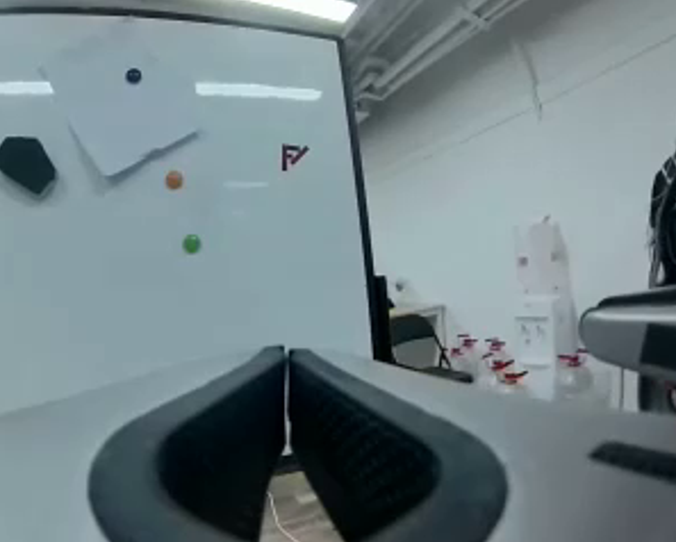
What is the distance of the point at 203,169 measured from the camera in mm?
584

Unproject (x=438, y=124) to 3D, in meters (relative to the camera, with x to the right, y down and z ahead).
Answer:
(1.054, -1.438, 3.240)

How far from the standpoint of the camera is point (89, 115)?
19.02 inches

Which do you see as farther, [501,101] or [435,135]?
[435,135]

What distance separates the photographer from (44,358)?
46.4 cm

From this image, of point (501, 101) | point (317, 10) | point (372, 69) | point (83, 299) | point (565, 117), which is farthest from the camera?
point (372, 69)

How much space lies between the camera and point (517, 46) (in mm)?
2324

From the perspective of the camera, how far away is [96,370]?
0.503 meters

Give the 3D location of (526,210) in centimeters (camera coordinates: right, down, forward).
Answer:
(148.2, -41.0, 255.1)

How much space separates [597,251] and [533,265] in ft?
1.467

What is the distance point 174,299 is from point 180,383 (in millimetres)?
534

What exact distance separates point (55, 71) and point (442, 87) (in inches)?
135.40

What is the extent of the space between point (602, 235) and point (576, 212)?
237 mm

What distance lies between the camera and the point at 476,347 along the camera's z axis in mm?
2771

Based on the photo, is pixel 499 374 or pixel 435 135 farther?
pixel 435 135

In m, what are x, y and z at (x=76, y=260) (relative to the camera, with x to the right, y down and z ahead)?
(-0.437, 0.004, 0.489)

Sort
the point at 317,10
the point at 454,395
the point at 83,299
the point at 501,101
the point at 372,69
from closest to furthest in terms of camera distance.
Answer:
the point at 454,395 < the point at 83,299 < the point at 317,10 < the point at 501,101 < the point at 372,69

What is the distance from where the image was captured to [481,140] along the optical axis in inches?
110.91

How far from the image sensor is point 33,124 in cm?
44.2

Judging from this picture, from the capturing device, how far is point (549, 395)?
2.059m

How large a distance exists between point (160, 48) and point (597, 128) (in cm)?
262.9

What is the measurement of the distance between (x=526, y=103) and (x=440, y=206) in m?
1.257
